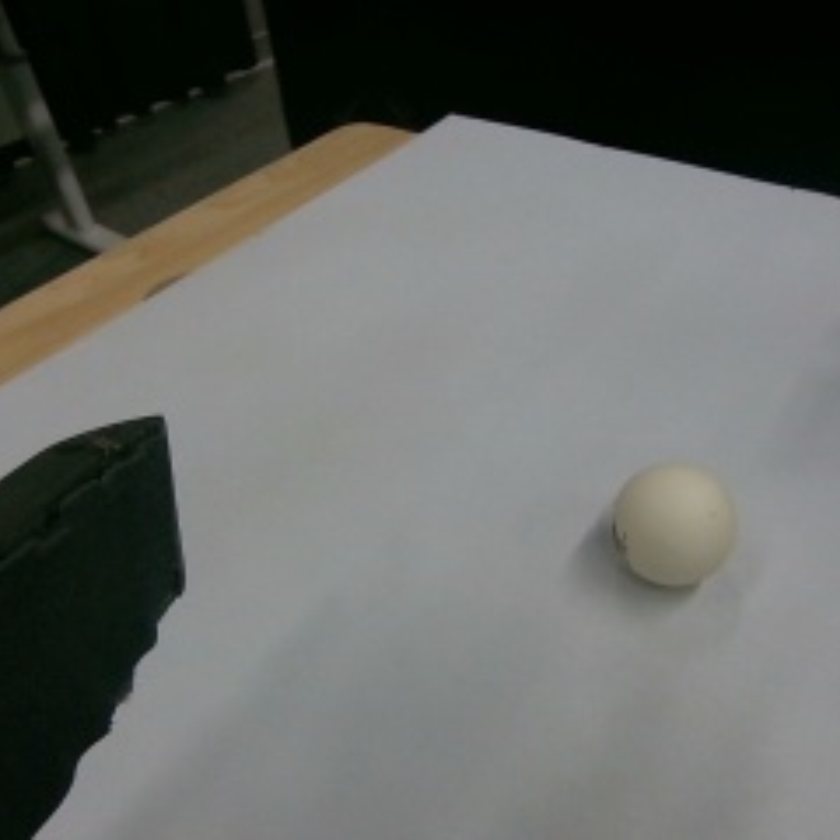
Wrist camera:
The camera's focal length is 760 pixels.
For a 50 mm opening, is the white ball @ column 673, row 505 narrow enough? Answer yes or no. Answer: Yes
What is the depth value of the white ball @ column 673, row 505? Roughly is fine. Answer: About 234 mm
